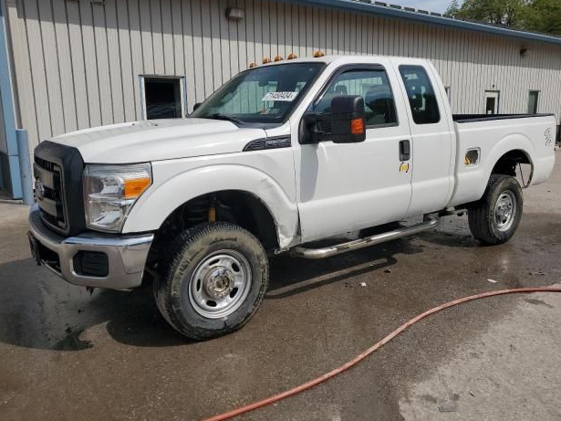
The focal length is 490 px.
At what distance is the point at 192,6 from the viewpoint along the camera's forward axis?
373 inches

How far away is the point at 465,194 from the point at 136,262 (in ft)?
12.1

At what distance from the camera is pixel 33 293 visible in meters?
4.65

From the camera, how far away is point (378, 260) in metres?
5.47

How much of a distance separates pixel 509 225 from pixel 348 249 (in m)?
2.85

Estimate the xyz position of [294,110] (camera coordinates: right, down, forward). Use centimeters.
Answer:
(11, -78, 385)

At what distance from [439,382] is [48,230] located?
2.86 metres

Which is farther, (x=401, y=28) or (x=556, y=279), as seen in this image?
(x=401, y=28)

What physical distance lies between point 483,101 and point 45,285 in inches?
615

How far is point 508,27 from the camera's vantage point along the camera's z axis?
1686cm

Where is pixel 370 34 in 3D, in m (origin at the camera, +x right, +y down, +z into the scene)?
(2.30, -4.49, 12.53)

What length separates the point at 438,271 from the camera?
16.7 feet

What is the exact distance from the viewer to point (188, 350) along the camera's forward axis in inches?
137

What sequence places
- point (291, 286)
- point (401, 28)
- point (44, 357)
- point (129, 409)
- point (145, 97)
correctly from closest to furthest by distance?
point (129, 409) → point (44, 357) → point (291, 286) → point (145, 97) → point (401, 28)

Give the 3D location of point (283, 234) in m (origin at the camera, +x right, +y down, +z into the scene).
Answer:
(0.02, 0.19, 3.87)

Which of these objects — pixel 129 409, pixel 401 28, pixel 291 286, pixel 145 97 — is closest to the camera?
pixel 129 409

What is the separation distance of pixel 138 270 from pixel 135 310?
118 cm

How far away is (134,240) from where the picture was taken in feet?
10.2

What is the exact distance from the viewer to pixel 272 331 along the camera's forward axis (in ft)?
12.4

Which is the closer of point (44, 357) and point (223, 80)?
point (44, 357)

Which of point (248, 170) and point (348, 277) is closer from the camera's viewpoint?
point (248, 170)

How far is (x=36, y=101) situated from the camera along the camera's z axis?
27.0 feet

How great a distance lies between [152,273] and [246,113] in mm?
1576
